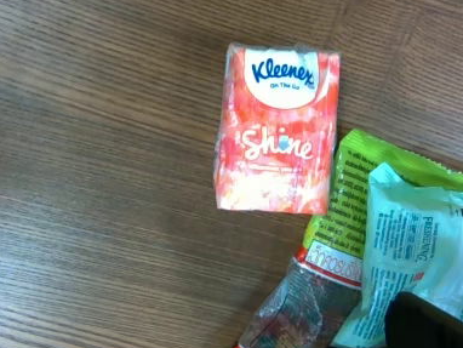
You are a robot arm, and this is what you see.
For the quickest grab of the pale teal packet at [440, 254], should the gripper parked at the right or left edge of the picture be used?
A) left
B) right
B

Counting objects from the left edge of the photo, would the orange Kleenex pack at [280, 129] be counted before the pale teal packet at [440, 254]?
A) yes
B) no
A

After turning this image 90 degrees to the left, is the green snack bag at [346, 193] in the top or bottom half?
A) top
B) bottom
A

